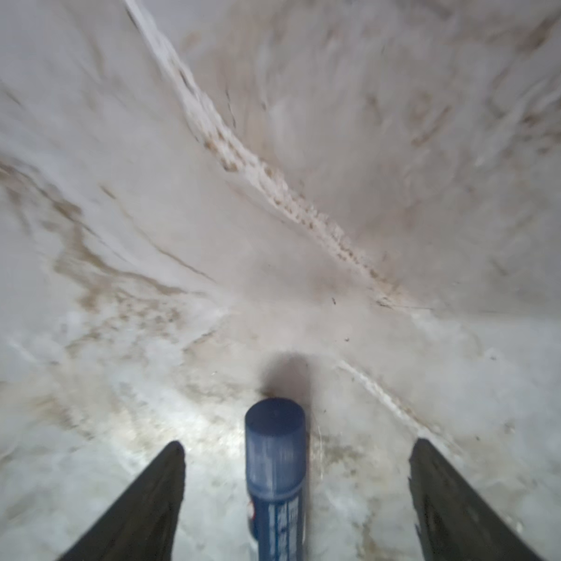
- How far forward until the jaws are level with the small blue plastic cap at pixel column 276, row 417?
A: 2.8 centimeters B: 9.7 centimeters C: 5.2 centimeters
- A
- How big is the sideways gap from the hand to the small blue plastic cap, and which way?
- 0.8 centimeters to the left.
